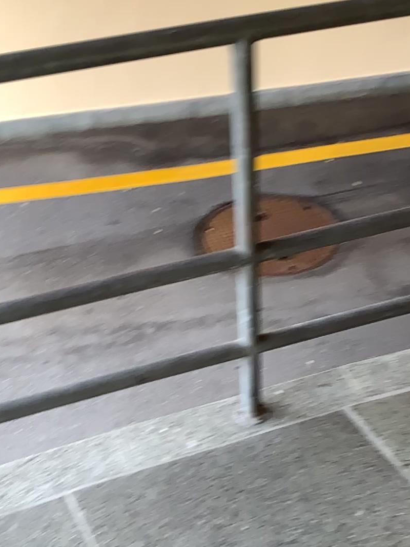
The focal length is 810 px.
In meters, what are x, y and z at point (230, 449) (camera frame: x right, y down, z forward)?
(0.06, 0.41, 1.88)

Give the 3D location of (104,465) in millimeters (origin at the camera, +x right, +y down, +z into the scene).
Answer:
(-234, 444, 1863)

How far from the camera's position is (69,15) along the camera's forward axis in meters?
5.01

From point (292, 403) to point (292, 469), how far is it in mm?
233

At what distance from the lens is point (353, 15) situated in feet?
4.86

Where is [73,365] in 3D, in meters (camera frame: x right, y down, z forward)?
(-0.55, 0.39, 3.42)

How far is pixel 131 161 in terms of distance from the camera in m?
5.08

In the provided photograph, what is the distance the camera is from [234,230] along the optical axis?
1.63m

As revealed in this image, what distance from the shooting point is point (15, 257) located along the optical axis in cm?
424

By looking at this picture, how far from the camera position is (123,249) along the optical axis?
14.0 ft

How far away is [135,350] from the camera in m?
3.46

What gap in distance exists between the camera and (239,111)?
148 cm

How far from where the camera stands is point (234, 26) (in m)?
1.38
